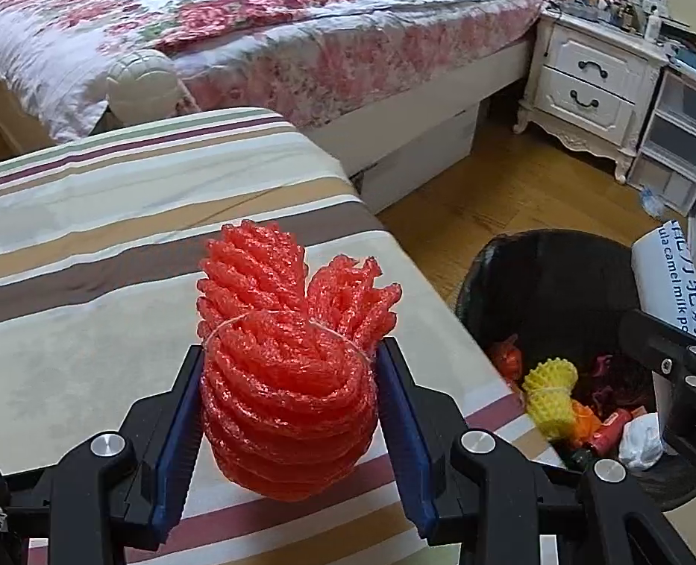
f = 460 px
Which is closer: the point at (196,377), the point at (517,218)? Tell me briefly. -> Closer: the point at (196,377)
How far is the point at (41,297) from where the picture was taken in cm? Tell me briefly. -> About 19.9 centimeters from the camera.
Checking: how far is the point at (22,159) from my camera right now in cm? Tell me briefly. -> About 29.4 centimeters from the camera.
